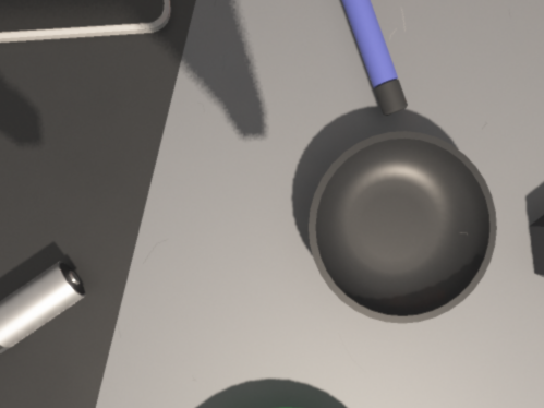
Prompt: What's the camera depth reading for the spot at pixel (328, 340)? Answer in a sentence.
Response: The camera sees the spot at pixel (328, 340) at a depth of 26.3 cm.

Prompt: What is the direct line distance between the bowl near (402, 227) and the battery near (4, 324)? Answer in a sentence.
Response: The bowl near (402, 227) and the battery near (4, 324) are 17.3 cm apart.

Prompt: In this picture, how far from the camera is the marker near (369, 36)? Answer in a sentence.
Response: From the lens, the marker near (369, 36) is about 25.6 cm away.

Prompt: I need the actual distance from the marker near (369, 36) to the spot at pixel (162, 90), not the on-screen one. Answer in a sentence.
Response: Taking depth into account, the marker near (369, 36) and the spot at pixel (162, 90) are 9.3 cm apart.

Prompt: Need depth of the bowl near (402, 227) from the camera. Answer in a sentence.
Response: The bowl near (402, 227) sits 26.3 cm from the camera.

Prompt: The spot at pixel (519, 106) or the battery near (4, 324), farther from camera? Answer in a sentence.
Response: Looking at the spot at pixel (519, 106) and the battery near (4, 324), the one further back is the spot at pixel (519, 106).

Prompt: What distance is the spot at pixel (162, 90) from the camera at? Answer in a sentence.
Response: The spot at pixel (162, 90) has a depth from the camera of 25.9 cm.

